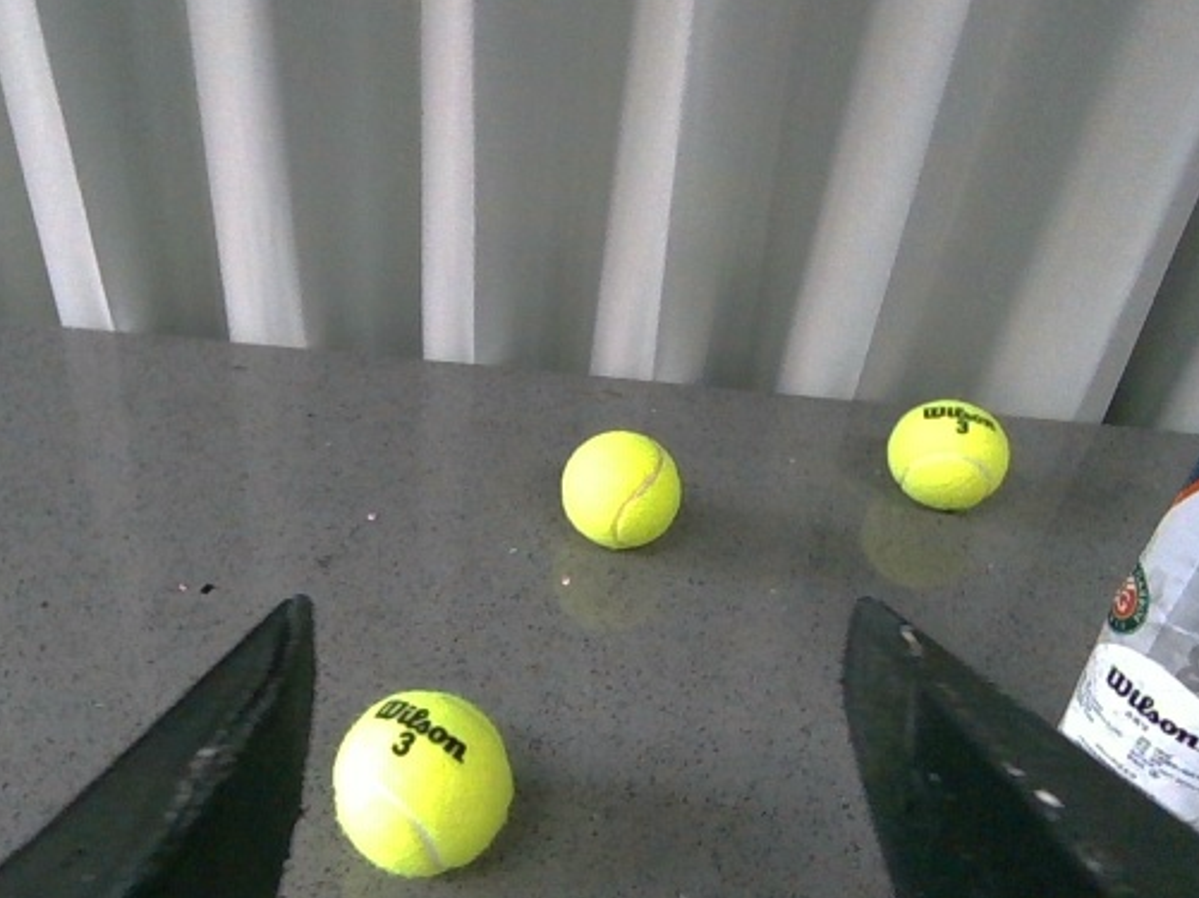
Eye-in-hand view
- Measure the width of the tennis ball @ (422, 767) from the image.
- 67 millimeters
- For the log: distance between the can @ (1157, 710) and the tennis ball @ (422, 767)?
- 267 millimeters
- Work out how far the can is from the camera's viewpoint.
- 343 millimeters
